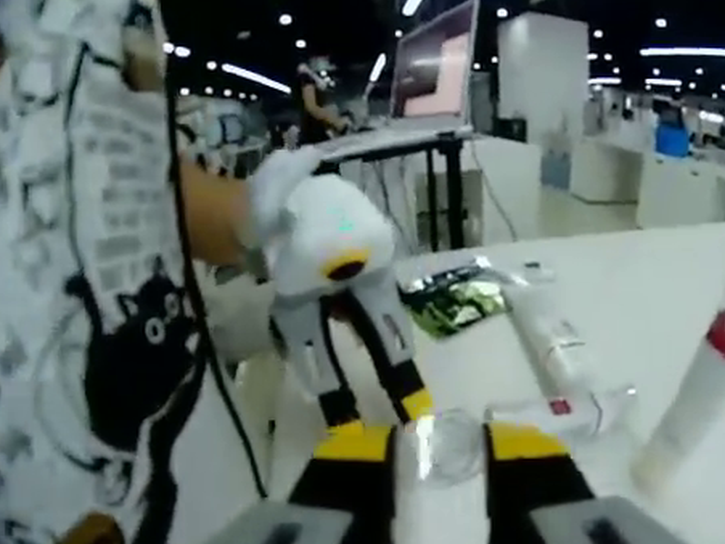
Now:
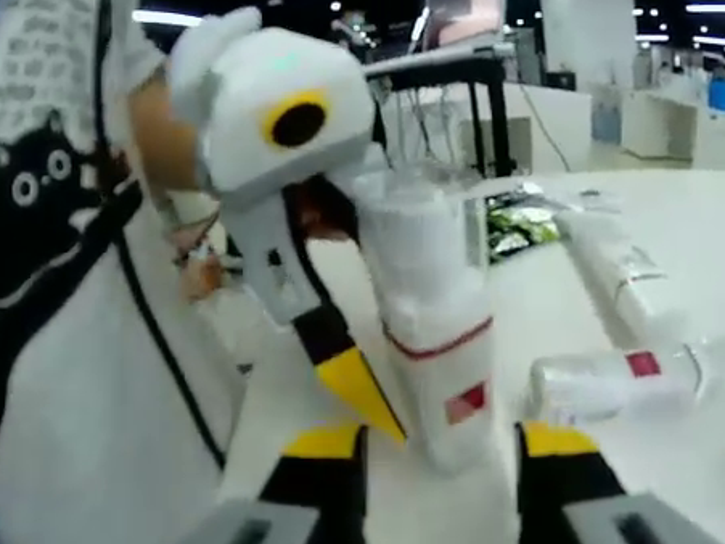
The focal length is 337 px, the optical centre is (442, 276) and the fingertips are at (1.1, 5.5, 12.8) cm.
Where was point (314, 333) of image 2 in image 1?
[331, 406]
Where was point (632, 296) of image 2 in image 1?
[557, 360]
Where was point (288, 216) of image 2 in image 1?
[323, 316]
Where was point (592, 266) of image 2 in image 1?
[529, 334]
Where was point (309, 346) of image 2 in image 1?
[326, 413]
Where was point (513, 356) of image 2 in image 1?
[467, 404]
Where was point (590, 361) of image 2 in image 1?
[523, 406]
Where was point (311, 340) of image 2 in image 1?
[328, 410]
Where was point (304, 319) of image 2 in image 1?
[327, 395]
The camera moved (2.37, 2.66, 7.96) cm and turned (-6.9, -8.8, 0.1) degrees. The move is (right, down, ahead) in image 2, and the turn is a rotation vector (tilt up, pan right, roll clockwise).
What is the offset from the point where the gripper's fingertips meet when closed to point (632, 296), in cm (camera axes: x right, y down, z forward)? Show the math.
Match in image 1: (557, 360)
Lens distortion: too large to triangulate
Estimated depth ≈ 17.7 cm
Right of the camera ≈ 11.3 cm
Down from the camera ≈ 1.2 cm
From the fingertips = (right, down, depth) − fingertips = (11.3, 1.2, 17.7) − (1.1, 5.5, 12.8) = (10.2, -4.3, 4.9) cm
Between the fingers? no
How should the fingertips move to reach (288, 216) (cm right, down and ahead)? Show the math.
Match in image 1: (323, 316)
Lens distortion: large, but it has little effect on this depth
Corrected for the turn = (323, 316) rotated by (6.9, 8.8, -0.1) degrees = (379, 275)
Parallax in x = 379 − 288 = 91 px
Pixels from centre = 379 − 442 = -63 px
Depth = (focal length × move right − pixels from centre × move ahead) / parallax = (337 × 2.37 − (-63) × 7.96) / 91 = (798.69 − (-501.48)) / 91 = 1300.17 / 91 = 14.3 cm
Right of the camera ≈ -7.1 cm
Down from the camera ≈ -2.8 cm
From the fingertips = (right, down, depth) − fingertips = (-7.1, -2.8, 14.3) − (1.1, 5.5, 12.8) = (-8.2, -8.3, 1.5) cm
Between the fingers? no
